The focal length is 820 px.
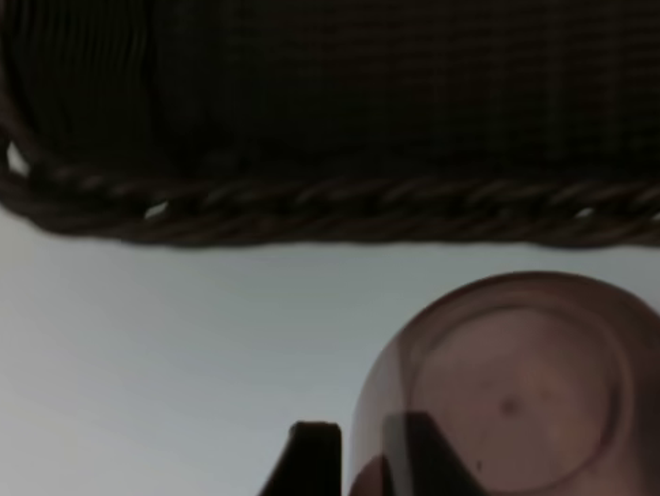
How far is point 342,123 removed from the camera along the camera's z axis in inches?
10.93

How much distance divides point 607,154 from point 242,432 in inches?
6.24

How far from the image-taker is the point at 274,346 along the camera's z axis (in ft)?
0.935

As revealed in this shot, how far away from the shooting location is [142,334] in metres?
0.281

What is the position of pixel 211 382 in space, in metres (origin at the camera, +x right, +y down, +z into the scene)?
(-0.040, 0.046, 0.283)

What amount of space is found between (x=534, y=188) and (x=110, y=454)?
0.171 metres

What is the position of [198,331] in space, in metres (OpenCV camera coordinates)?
(-0.045, 0.029, 0.283)

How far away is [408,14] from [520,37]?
0.039m

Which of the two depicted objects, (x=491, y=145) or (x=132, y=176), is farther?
(x=491, y=145)

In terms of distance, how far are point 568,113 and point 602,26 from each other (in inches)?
1.26

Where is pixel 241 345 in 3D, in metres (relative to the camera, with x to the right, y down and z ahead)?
(-0.030, 0.033, 0.284)

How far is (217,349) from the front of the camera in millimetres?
283

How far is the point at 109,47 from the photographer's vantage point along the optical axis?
24.3 cm

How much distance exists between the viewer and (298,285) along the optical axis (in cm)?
28.5

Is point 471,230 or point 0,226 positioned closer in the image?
point 471,230

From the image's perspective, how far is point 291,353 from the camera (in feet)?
0.937

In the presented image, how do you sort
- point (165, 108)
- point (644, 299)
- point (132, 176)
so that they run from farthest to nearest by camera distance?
point (644, 299), point (165, 108), point (132, 176)

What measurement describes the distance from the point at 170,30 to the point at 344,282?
10.2cm

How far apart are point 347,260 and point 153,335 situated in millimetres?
71

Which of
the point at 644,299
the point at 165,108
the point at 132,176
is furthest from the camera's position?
the point at 644,299

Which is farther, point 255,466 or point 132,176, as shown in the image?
point 255,466

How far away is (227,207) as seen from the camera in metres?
0.192

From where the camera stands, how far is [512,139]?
0.283 m
